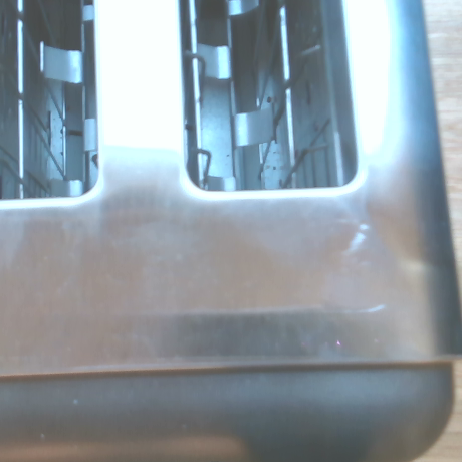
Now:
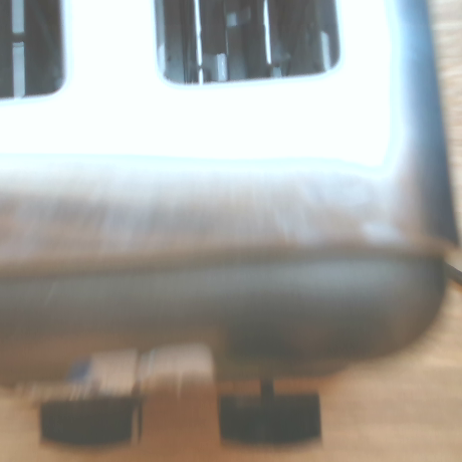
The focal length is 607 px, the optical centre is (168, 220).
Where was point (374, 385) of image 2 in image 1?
hidden
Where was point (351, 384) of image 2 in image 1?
hidden
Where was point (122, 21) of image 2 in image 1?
[152, 129]
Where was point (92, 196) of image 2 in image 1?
[121, 306]
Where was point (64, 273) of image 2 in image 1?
[90, 380]
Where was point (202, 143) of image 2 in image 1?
[230, 257]
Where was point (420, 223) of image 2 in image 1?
[433, 340]
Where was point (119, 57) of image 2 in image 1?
[148, 166]
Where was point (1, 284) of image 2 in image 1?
[27, 389]
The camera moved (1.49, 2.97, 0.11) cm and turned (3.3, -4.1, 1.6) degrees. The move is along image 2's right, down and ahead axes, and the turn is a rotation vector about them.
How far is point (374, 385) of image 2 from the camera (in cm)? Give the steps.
Match in image 1: hidden, so can't triangulate
Depth: about 27.9 cm
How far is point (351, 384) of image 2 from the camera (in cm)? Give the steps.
Match in image 1: hidden, so can't triangulate
Depth: about 28.0 cm
